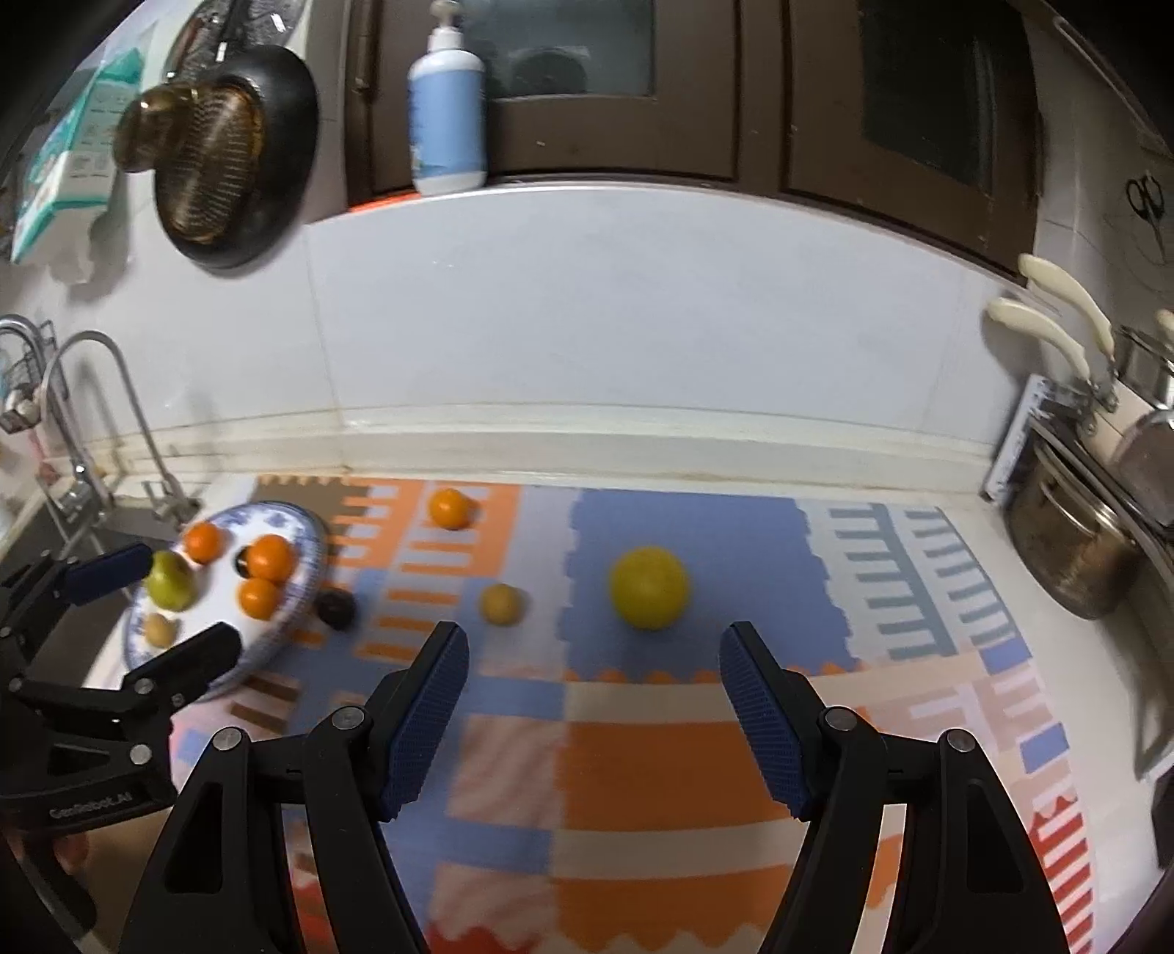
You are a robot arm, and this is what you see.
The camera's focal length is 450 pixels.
(1) In the robot's view, is the yellow fruit located at [650, 581] narrower than 6 cm?
Solution: Yes
(2) The small orange fruit located at [271, 558] is the destination. Which way should the yellow fruit located at [650, 581] be pushed: left or right?
Solution: Left
(3) In this wrist-camera shot, is the yellow fruit located at [650, 581] to the right or the left of the plate located at [246, 521]?
Solution: Right
